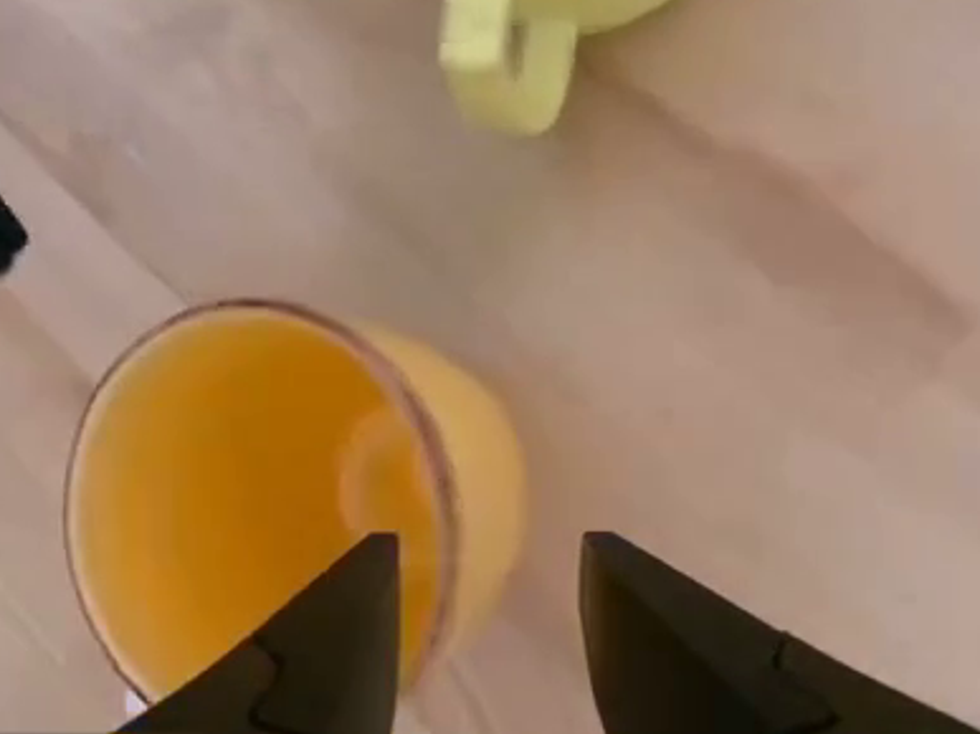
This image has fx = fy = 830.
If the camera were centred on the orange cup at (x=236, y=502) and should pan to centre the pale handle at (x=507, y=51), which pan direction would be an error, left or right?

left

If someone who confuses left with right were asked to point at the object on the right here, which would they point at, the orange cup at (x=236, y=502) or the pale handle at (x=507, y=51)?

the orange cup

In top-left-origin pixel coordinates, is the y of the orange cup at (x=236, y=502) minus the y of the pale handle at (x=507, y=51) positive or negative?

positive

